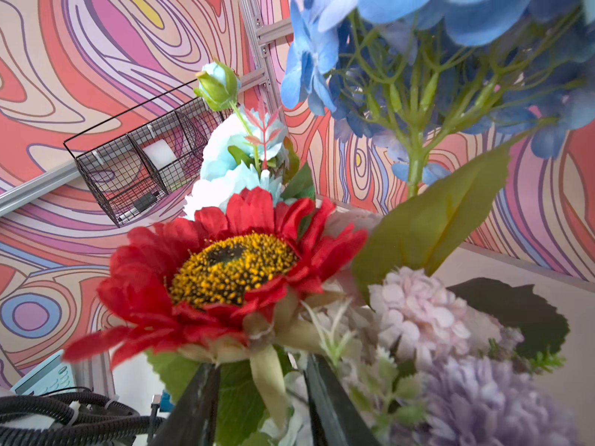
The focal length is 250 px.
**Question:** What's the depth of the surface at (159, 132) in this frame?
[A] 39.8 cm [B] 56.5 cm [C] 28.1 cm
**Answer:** B

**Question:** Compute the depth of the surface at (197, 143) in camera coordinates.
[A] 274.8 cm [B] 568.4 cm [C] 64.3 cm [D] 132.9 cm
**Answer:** C

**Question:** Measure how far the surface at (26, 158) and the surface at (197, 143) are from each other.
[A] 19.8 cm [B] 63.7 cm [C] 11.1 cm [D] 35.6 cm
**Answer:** D

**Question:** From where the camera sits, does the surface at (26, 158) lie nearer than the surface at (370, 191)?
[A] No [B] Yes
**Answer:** B

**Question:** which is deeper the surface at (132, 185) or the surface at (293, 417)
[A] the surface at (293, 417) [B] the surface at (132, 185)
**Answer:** B

